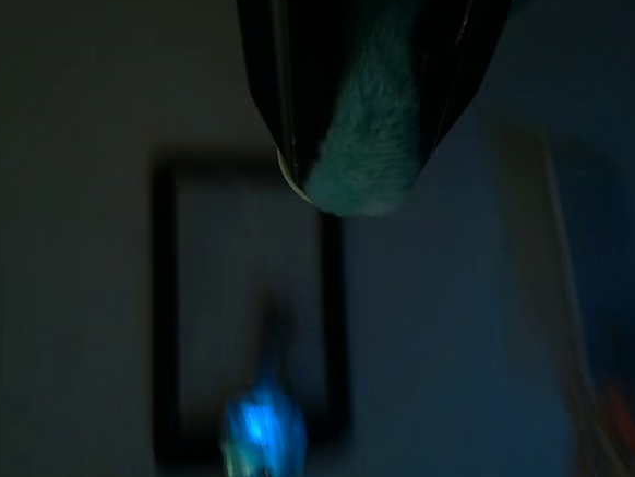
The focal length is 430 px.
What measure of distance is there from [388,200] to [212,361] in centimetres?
12.7

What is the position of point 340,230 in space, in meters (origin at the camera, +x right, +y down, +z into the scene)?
(0.011, -0.003, 0.200)

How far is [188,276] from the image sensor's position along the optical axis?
0.19 metres

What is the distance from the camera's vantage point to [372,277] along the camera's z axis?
0.20 meters

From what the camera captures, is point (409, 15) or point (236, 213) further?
point (236, 213)

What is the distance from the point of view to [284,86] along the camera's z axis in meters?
0.07

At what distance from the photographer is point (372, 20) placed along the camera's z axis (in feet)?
0.20

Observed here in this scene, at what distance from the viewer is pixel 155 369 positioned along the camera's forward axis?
0.18m

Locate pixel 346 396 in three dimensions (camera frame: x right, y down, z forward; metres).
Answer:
(0.013, 0.069, 0.188)

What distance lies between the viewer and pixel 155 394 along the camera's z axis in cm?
17.7

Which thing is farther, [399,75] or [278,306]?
[278,306]

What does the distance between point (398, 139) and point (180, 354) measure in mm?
143

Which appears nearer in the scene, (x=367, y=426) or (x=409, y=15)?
(x=409, y=15)

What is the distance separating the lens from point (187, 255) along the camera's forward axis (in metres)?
0.19

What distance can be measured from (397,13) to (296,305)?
0.478 ft

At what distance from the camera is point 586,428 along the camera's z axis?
20.5 centimetres

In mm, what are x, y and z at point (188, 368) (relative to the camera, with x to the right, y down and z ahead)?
(-54, 54, 180)

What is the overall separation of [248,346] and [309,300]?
1.30 inches

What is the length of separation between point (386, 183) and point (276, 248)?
11.7 cm

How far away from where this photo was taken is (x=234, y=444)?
0.18 metres
